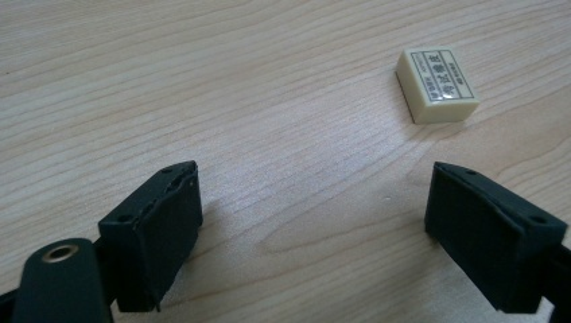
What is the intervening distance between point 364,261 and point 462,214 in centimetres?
3.5

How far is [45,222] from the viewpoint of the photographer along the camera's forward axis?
0.338ft

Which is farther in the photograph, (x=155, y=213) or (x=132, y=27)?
(x=132, y=27)

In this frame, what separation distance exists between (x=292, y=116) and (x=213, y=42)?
6.1cm

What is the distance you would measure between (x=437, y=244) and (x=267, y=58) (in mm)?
107

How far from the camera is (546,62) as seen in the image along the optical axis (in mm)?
141

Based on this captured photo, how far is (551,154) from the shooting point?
11.7 cm

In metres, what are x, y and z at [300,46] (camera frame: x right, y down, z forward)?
(0.008, -0.057, 0.145)

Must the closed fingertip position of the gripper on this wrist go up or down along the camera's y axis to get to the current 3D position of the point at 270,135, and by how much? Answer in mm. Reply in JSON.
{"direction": "up", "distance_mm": 18}

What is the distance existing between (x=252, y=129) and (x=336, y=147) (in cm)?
3.5

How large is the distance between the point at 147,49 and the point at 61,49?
0.043 meters

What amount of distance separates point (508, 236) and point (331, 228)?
0.052m

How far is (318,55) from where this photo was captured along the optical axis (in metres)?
0.142

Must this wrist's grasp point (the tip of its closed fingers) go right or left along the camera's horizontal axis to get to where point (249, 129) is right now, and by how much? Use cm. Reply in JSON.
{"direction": "left", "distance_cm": 2.4}

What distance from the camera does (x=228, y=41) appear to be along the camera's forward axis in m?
0.147

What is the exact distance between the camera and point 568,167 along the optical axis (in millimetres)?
114

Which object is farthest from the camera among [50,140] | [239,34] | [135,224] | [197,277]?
[239,34]

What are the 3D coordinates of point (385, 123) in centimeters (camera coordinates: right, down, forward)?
(4.2, -1.6, 12.4)

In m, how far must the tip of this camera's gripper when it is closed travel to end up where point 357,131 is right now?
0.030

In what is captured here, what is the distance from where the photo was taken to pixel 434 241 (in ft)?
0.329

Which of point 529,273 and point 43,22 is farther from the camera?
point 43,22

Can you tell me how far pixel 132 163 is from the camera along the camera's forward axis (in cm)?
11.4

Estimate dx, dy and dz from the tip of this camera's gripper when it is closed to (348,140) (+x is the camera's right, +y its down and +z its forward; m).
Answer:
(0.016, -0.016, 0.006)

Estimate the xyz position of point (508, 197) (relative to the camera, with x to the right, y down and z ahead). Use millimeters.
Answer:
(53, 8, 68)

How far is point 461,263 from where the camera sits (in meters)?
0.077

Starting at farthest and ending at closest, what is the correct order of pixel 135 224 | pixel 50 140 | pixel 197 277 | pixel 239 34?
pixel 239 34, pixel 50 140, pixel 197 277, pixel 135 224
